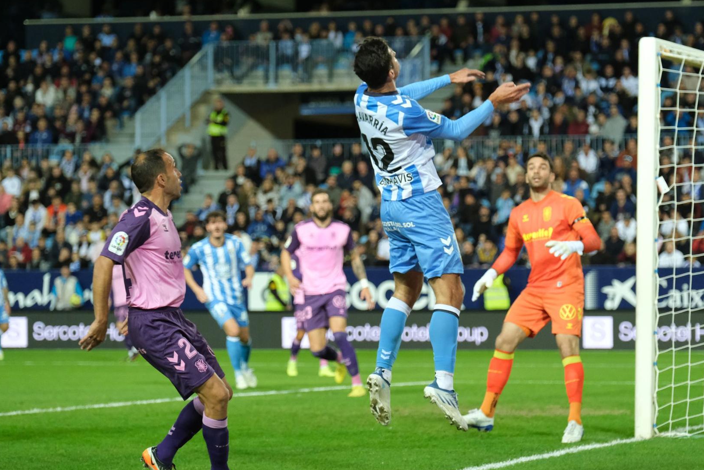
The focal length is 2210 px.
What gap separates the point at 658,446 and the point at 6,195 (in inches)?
1457

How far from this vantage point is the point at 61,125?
57614mm

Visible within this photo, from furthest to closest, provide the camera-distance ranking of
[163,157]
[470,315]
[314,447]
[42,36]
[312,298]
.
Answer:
[42,36]
[470,315]
[312,298]
[314,447]
[163,157]

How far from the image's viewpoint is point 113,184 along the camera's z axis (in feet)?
169

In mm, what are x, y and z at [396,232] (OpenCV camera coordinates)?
(299, -17, 14880)

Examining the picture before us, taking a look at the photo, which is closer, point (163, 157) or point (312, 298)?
point (163, 157)

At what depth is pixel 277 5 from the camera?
64070 mm

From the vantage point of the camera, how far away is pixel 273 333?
43308 mm

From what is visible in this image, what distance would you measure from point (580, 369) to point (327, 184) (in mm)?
29863

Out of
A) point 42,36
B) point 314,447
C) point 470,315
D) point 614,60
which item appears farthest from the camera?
point 42,36

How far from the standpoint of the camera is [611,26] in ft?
177

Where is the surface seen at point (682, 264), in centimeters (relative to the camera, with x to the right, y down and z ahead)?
(586, 52, 3912)

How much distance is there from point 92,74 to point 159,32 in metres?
2.51

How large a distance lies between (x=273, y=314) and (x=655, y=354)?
2529cm

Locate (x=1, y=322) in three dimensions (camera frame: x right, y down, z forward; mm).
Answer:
(-6565, 1639, 41522)

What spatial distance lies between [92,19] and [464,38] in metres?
11.8

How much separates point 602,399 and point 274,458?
867 cm

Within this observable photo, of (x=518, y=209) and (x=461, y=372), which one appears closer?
(x=518, y=209)

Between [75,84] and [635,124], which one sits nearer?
[635,124]

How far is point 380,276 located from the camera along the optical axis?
138 ft

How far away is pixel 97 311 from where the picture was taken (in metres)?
12.7

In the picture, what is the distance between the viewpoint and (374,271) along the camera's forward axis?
42344mm

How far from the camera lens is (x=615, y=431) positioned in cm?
1932
